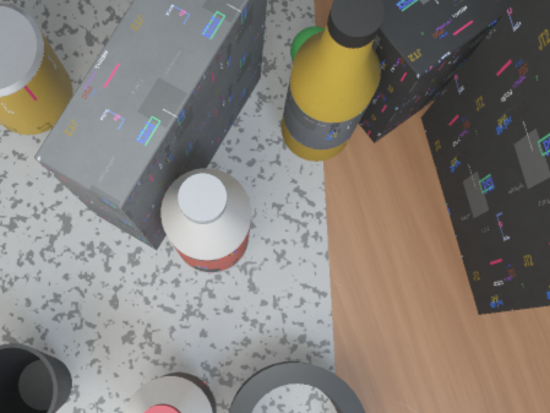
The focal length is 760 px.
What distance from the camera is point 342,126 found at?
0.56m

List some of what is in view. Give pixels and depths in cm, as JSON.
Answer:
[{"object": "box", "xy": [164, 83], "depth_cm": 45.4}, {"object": "can", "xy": [9, 68], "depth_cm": 54.7}]

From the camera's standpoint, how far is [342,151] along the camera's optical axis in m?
0.66

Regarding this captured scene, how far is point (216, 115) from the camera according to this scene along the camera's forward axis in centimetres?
56.6

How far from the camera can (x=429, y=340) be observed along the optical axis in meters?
0.64

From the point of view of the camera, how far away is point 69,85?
0.64m

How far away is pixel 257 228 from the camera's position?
646mm

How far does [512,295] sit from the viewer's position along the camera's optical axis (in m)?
0.56

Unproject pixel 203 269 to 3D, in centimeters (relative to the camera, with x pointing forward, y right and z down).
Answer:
(59.8, -5.6, 4.9)

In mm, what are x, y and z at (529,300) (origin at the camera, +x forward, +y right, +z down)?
(529, 170, 64)

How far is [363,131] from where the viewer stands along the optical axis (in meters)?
0.67
